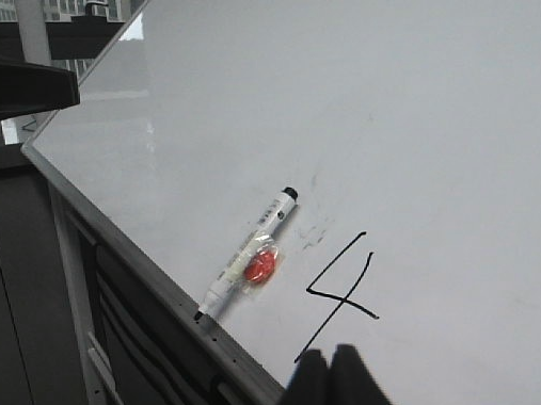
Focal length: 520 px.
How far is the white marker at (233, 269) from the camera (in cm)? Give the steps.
True span ≈ 13.5 cm
Edge pixels: (196, 319), (294, 190)
Span in pixels = √((294 - 196)² + (319 - 190)²) = 162 px
Depth = focal length × true span / span in pixels = 520 × 13.5 / 162 = 43.3 cm
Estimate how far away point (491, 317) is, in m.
0.30
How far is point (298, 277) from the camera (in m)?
0.40
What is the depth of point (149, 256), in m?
0.53
